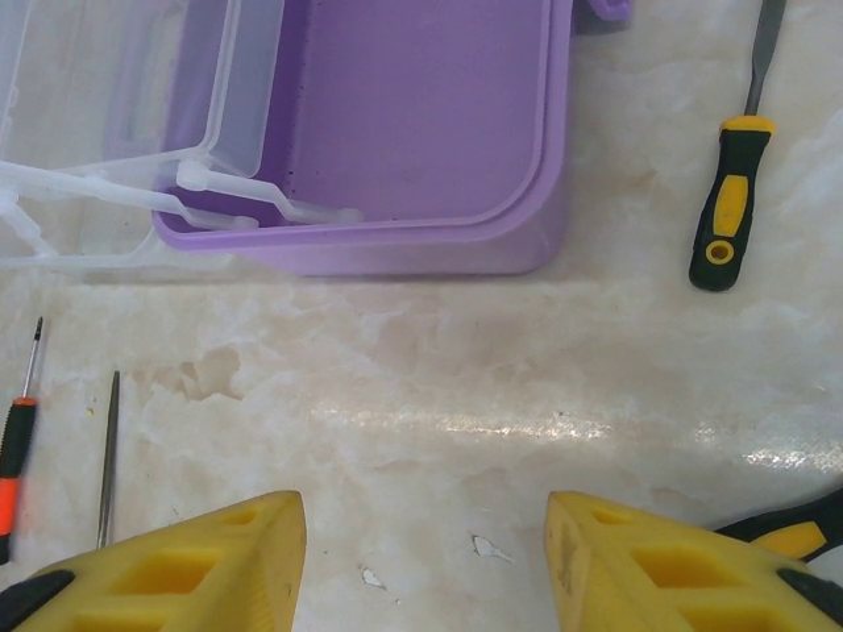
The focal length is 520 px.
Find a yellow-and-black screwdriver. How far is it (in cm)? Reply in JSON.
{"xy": [731, 217], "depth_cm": 17.3}
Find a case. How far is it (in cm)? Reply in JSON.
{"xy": [422, 119], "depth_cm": 24.0}
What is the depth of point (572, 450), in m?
0.192
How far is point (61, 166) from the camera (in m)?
0.182
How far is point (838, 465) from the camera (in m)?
0.161
